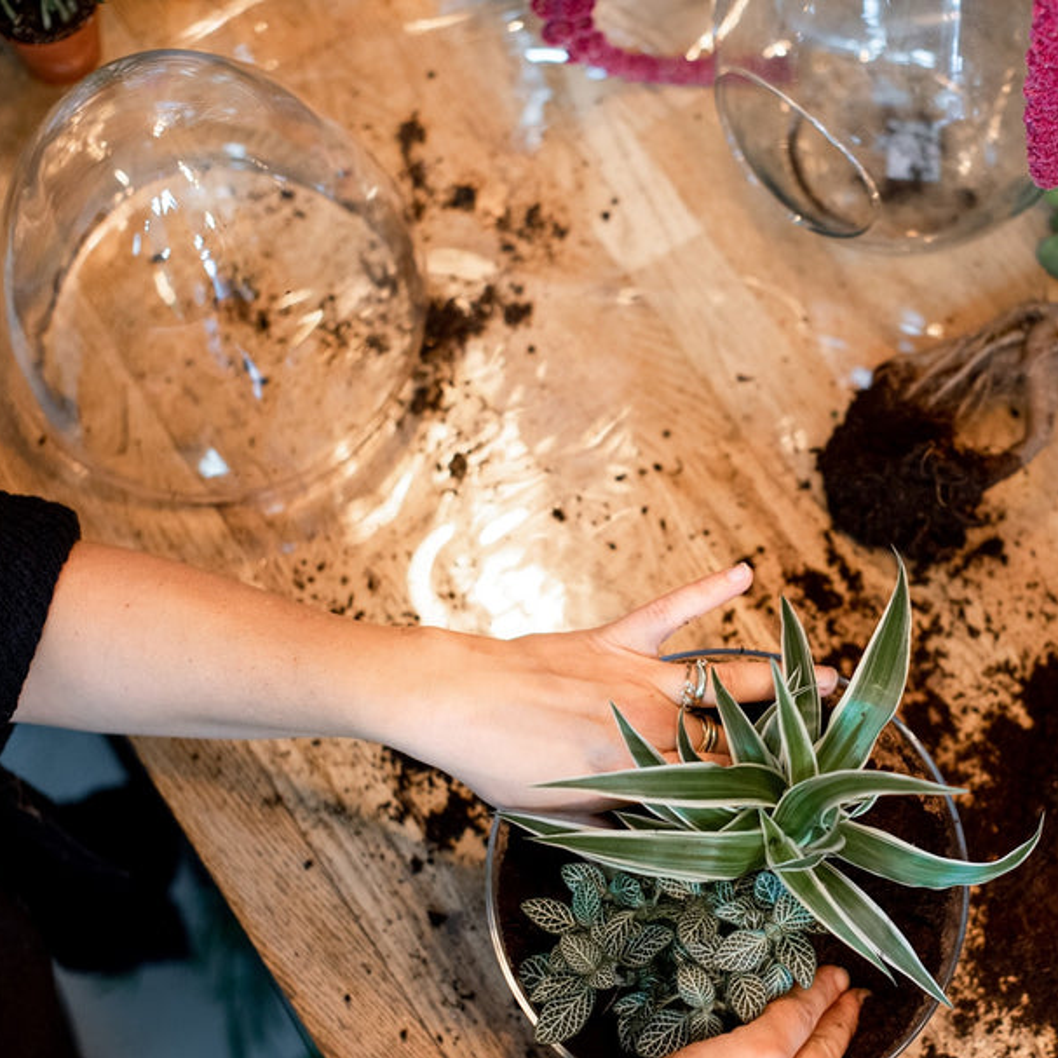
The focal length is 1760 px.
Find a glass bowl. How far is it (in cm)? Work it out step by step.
Pixel: (206, 284)
Edges: (107, 65), (297, 492)
Apparent span = √((297 − 107)² + (492 − 65)²) = 467 px
True span ≈ 20.8 cm
Depth = focal length × true span / apparent span = 1760 × 20.8 / 467 = 78.4 cm
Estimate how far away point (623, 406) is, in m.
0.774
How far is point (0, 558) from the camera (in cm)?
62.0
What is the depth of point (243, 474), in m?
0.770
